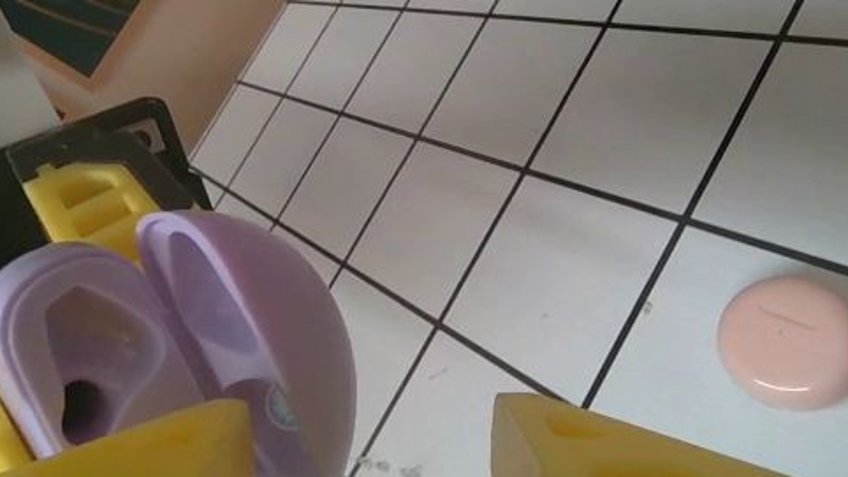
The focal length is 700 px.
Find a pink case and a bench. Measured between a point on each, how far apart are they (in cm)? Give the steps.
Pink case: pixel (794, 342), depth ~ 24.7 cm
Bench: pixel (674, 99), depth ~ 35.2 cm
Gap in the image plane ~ 9.9 cm
Depth gap = 35.2 - 24.7 = 10.5 cm
Straight-line distance = sqrt(gap in the image plane**2 + depth gap**2) = sqrt(9.9**2 + 10.5**2) = 14.4 cm
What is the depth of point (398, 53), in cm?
54.4
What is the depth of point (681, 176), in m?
0.329
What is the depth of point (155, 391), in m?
0.099
